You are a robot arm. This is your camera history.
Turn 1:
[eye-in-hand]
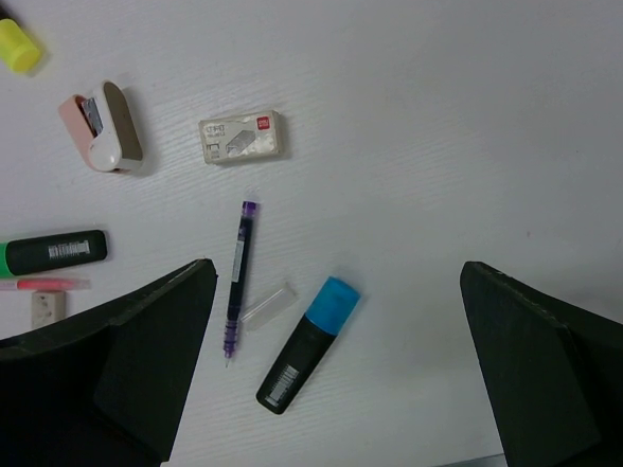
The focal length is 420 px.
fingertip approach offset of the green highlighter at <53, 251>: 9.6 cm
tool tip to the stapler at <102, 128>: 22.8 cm
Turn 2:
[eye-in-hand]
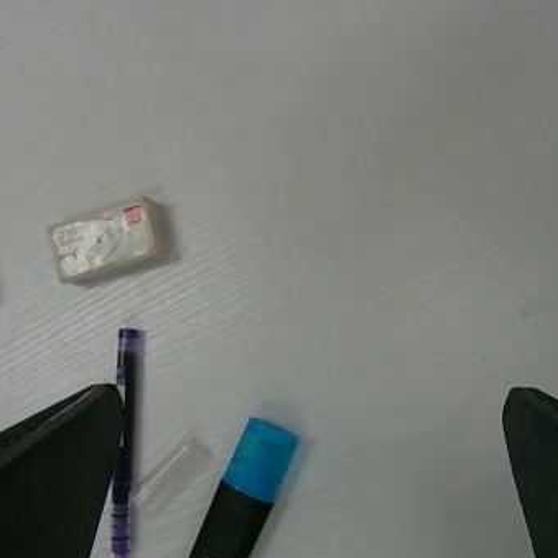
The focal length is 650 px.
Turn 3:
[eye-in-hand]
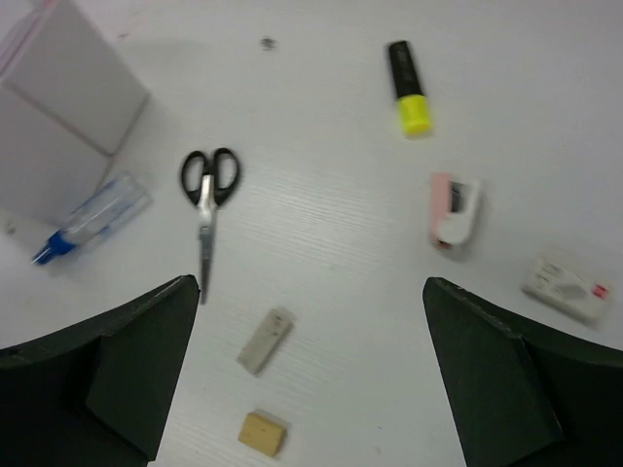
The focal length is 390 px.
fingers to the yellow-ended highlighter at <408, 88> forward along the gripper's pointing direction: 26.4 cm
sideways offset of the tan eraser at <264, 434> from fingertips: 3.5 cm to the left
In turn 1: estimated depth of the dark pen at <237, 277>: 29.7 cm
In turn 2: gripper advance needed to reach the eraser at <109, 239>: 15.2 cm
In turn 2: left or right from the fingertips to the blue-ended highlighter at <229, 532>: Left
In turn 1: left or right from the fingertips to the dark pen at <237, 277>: Left
